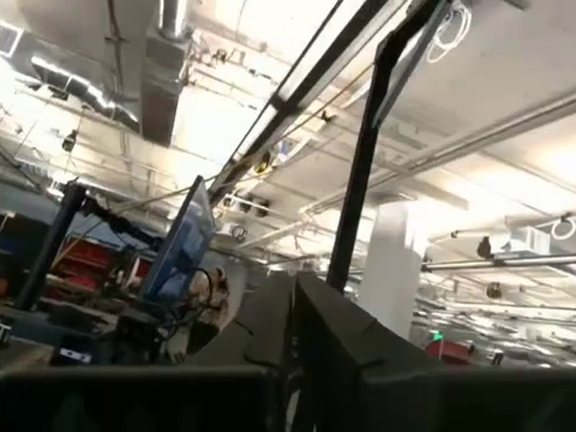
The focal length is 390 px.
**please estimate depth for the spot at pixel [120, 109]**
3.503 m.

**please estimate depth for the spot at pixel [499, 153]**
2.989 m.

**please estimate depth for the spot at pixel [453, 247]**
4.650 m.

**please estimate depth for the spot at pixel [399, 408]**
0.046 m.

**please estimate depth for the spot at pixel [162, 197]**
4.886 m.

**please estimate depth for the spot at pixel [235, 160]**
3.829 m.

